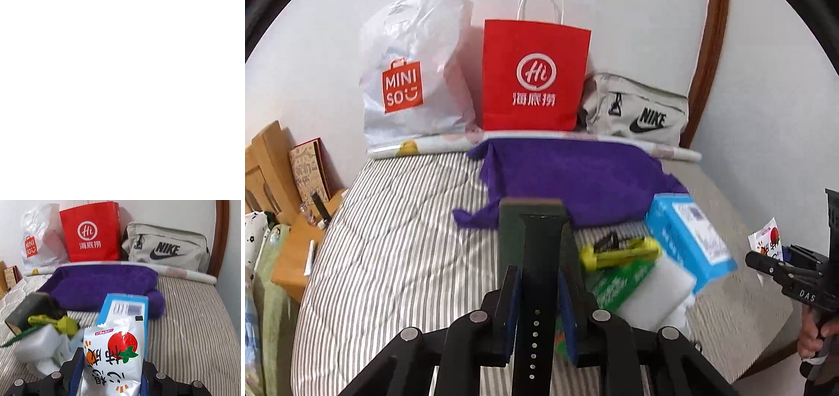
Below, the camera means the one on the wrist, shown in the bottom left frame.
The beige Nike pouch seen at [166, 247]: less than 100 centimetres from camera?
yes
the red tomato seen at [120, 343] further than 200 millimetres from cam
no
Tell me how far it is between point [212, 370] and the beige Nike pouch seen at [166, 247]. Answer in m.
Looks like 0.412 metres.
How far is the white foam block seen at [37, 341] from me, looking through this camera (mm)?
Roughly 161 millimetres from the viewpoint.
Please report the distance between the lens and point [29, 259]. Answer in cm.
Looks like 48.9 centimetres.
